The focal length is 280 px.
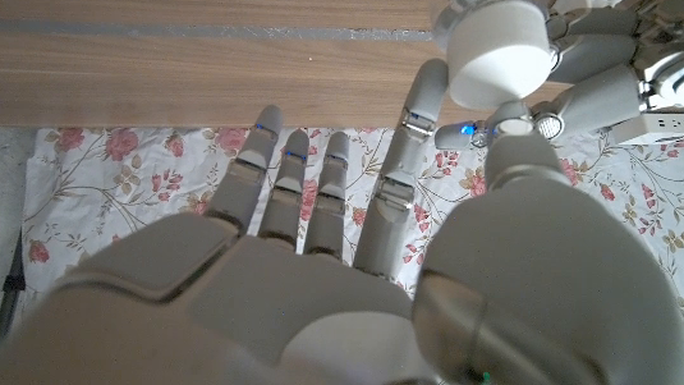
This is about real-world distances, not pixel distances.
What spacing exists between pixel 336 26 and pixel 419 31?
0.343 ft

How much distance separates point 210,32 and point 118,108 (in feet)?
0.875

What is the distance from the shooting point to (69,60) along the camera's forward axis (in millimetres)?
376

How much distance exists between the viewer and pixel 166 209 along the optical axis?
554 mm

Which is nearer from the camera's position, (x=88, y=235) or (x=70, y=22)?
(x=70, y=22)

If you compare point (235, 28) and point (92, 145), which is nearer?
point (235, 28)

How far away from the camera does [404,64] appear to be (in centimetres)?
41.0

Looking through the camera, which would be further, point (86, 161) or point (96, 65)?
point (86, 161)

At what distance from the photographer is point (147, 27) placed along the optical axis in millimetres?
331

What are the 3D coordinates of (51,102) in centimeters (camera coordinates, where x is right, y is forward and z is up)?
(-46.0, 46.8, 13.1)

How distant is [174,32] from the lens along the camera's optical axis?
340 millimetres

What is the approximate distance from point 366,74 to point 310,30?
0.116 meters

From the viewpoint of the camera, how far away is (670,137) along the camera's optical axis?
0.606 metres

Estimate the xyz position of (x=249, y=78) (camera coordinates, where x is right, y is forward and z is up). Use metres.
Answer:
(-0.136, 0.428, 0.157)

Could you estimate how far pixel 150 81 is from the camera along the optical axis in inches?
16.71

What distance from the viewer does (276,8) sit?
0.312m

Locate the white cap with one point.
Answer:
(497, 54)

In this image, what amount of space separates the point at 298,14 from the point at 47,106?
459mm
